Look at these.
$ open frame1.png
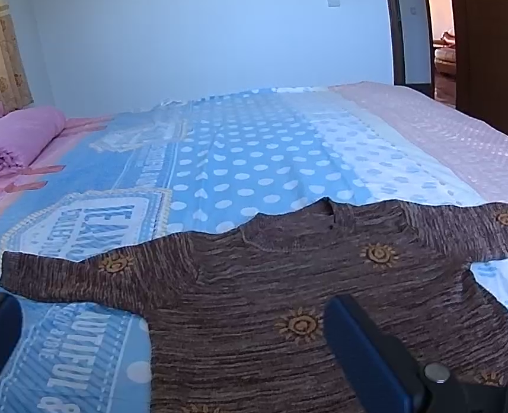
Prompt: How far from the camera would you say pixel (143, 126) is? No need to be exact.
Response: 1.21 m.

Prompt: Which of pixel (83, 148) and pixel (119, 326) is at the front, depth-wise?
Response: Pixel (119, 326) is closest.

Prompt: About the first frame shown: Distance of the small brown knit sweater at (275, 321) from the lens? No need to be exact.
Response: The depth is 0.39 m.

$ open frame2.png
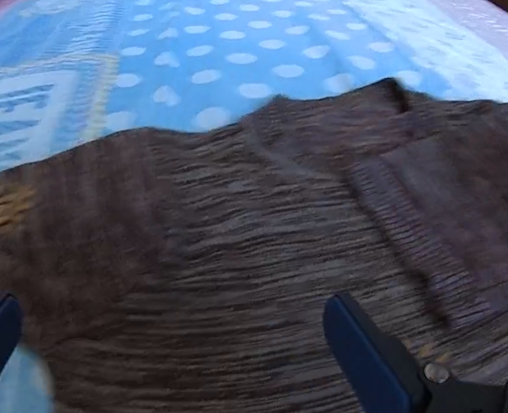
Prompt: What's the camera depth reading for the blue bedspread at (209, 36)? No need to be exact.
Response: The camera is 0.42 m from the blue bedspread at (209, 36).

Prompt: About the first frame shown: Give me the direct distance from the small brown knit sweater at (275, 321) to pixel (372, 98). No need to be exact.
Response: About 1.10 m apart.

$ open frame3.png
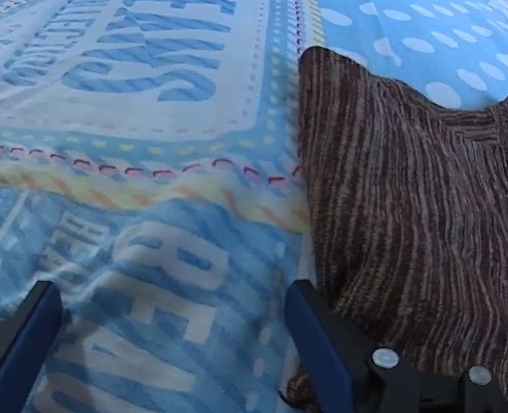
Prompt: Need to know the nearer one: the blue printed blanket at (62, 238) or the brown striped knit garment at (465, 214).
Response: That's the blue printed blanket.

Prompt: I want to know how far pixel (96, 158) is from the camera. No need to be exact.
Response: Close to 0.15 m.

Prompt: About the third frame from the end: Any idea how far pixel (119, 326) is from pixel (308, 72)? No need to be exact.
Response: Roughly 2.29 m.

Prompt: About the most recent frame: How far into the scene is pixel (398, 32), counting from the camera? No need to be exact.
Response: It's 0.29 m away.

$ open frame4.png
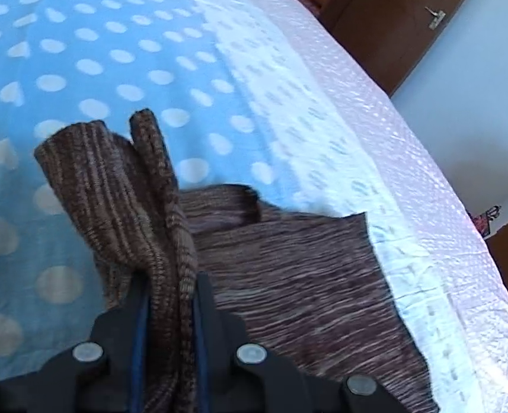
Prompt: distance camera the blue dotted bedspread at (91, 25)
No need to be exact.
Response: I'd say 0.41 m.

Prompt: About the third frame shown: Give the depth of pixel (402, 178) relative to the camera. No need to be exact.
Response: The depth is 0.15 m.

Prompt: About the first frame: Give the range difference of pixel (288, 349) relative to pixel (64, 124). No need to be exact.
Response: Close to -0.98 m.

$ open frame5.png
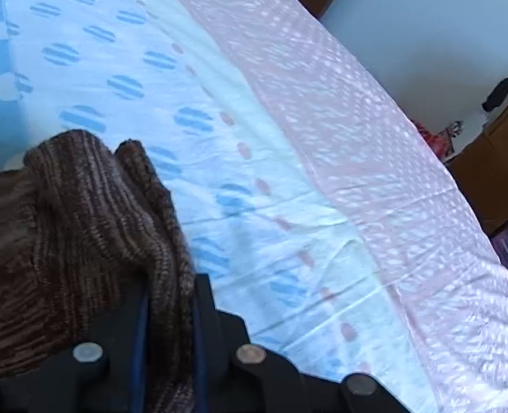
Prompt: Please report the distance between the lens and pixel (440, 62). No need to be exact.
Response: Its depth is about 1.66 m.

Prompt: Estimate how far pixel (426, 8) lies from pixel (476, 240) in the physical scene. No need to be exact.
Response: That's roughly 1.71 m.

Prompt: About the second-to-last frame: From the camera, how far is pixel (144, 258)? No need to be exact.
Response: The camera is 0.11 m from pixel (144, 258).

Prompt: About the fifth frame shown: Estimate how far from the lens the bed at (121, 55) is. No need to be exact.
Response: The depth is 0.27 m.

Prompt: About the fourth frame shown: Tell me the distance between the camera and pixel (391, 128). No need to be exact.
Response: Its depth is about 0.76 m.

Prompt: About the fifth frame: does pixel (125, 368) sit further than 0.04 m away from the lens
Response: Yes.

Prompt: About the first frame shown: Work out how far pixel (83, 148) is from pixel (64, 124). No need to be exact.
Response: My estimate is 0.44 m.

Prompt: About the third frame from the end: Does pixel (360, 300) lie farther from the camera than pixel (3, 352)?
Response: Yes.

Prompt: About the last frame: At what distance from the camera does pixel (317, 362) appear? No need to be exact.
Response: 0.22 m or so.

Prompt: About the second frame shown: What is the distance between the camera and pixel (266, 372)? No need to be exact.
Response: Maybe 0.16 m.

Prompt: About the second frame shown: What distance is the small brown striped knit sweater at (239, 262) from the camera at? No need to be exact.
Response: Maybe 0.20 m.

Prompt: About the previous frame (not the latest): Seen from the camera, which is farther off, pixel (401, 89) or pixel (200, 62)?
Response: Pixel (401, 89) is the more distant one.

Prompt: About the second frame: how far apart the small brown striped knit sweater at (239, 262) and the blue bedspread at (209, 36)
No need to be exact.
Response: I'd say 0.34 m.

